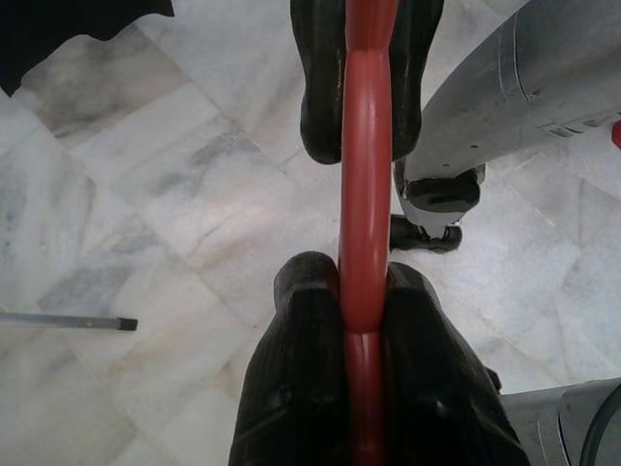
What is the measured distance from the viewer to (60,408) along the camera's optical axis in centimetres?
77.4

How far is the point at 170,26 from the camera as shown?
956 mm

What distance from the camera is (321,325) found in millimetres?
65

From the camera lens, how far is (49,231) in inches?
33.66

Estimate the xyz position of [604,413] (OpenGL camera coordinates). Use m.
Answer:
(0.158, -0.098, -0.216)

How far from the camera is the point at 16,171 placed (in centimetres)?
89.4

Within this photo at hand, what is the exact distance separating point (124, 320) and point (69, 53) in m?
0.669

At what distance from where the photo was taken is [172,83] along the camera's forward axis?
0.922 meters

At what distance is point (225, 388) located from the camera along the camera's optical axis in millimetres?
765

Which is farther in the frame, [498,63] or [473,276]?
[473,276]

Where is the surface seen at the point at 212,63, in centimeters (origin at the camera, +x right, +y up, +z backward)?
(-24.0, 40.3, -93.1)

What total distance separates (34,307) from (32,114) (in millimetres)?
454

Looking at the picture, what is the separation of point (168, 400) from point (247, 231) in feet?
1.194

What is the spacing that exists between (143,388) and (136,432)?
3.14 inches

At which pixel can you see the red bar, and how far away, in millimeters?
(366, 193), 72 millimeters

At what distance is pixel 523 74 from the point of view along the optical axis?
26.2 cm

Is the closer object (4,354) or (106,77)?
(4,354)

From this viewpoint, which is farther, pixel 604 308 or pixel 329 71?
pixel 604 308
